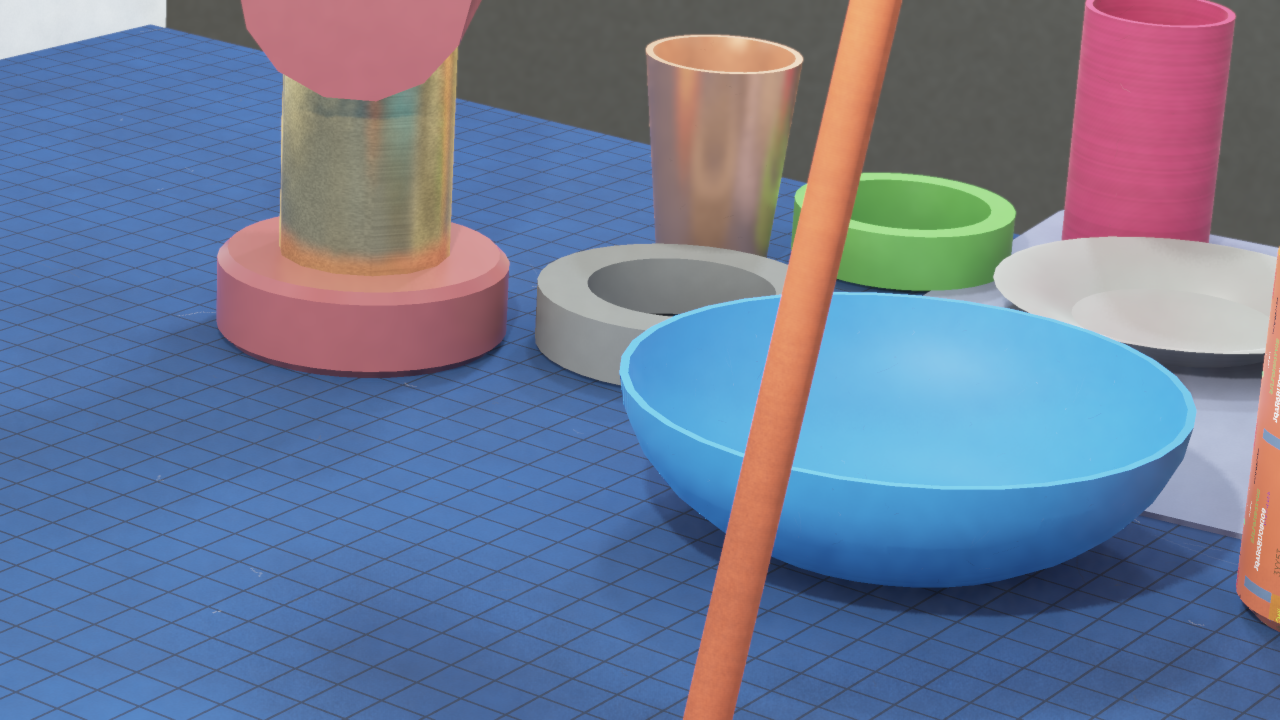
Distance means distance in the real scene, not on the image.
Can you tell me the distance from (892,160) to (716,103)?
270.4 centimetres

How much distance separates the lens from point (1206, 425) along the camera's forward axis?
4.184 feet

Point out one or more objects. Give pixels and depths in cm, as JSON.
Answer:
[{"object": "cup", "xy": [719, 137], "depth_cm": 138.4}, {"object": "bowl", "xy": [921, 427], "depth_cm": 121.6}]

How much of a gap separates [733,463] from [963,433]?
0.565 ft

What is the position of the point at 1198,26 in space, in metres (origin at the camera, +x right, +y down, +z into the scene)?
(0.242, -0.145, 1.431)

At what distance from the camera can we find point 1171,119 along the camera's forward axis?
1.442 m

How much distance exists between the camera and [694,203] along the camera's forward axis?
1399 mm

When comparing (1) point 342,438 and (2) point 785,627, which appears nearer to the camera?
(2) point 785,627

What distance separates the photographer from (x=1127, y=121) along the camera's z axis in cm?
144.5

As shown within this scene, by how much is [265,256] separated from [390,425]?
111 mm

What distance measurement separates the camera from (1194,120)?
1445 mm

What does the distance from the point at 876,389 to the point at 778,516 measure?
16.89 inches

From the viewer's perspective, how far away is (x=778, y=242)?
4.847 ft

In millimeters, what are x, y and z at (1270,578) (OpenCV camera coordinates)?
(208, 72, 1087)

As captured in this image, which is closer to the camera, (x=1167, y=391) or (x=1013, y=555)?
(x=1013, y=555)

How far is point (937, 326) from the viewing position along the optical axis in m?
1.227

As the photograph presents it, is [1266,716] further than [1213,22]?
No

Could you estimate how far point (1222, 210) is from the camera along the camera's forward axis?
3.937 metres
